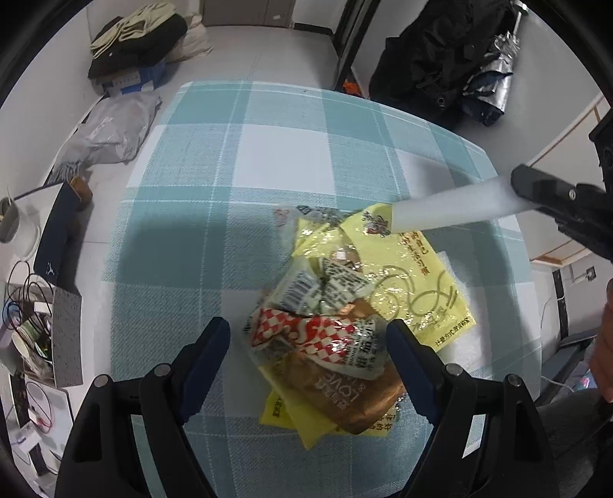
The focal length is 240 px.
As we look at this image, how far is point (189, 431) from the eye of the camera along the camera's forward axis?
93mm

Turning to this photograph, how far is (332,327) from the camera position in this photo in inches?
4.21

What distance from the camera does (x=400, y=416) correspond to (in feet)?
0.397

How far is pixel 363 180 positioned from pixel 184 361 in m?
0.170

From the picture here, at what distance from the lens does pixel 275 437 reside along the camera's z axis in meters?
0.103

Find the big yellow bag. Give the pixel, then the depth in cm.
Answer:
(414, 276), 13.1 cm

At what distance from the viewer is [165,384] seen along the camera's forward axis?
6.0 centimetres

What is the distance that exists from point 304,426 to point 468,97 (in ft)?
1.622

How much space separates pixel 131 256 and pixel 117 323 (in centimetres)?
4.2

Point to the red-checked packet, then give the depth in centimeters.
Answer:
[307,333], 10.6 centimeters

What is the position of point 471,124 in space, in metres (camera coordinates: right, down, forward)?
(0.339, -0.280, 0.335)

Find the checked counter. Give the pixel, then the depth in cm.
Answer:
(245, 161), 15.7 cm

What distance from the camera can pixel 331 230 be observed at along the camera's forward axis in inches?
5.47

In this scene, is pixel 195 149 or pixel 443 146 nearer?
pixel 195 149

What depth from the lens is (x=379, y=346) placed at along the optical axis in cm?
10.7

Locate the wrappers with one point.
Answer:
(345, 318)

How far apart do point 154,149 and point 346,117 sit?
0.178m

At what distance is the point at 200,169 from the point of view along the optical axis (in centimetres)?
14.6

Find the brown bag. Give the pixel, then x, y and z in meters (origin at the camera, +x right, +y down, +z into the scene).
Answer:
(345, 395), at (0.019, 0.064, 0.099)

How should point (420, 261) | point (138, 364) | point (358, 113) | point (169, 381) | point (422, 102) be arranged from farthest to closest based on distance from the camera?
1. point (422, 102)
2. point (358, 113)
3. point (420, 261)
4. point (138, 364)
5. point (169, 381)

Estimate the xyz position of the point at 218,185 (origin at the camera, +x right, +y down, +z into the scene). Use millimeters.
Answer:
(-59, -51, 145)

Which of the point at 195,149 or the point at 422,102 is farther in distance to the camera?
the point at 422,102
